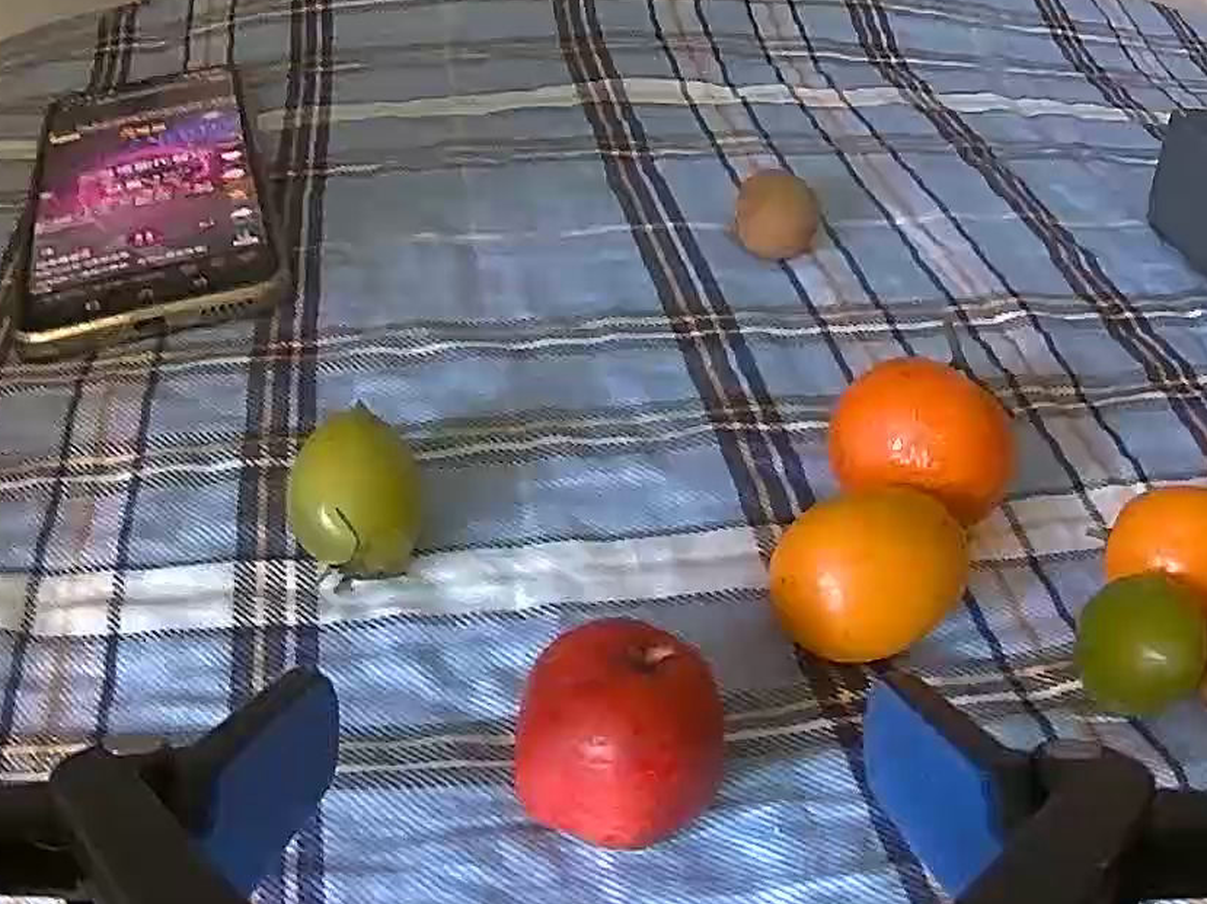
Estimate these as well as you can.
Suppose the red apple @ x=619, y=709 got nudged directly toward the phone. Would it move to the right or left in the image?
left
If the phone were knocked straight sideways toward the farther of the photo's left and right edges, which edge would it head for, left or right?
right
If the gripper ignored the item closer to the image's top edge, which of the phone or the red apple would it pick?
the red apple
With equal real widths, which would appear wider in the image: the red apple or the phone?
the red apple
